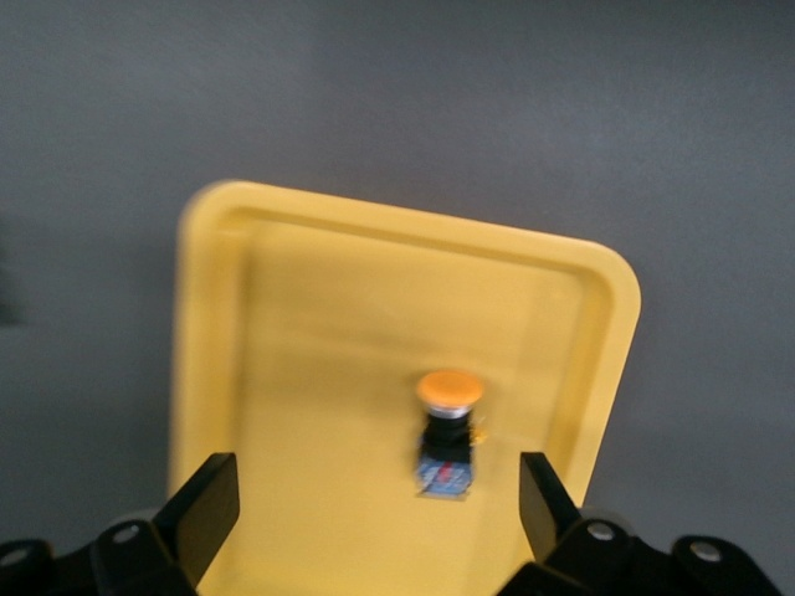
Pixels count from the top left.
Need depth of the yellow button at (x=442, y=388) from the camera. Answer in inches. From the lens, the yellow button at (x=442, y=388) is about 12 inches away.
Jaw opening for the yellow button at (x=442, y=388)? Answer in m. For the yellow button at (x=442, y=388), the width is 0.04 metres.
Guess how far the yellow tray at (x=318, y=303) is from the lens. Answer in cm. The yellow tray at (x=318, y=303) appears at a camera distance of 32 centimetres.
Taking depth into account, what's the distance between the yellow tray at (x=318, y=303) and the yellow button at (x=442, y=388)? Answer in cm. The distance from the yellow tray at (x=318, y=303) to the yellow button at (x=442, y=388) is 10 centimetres.
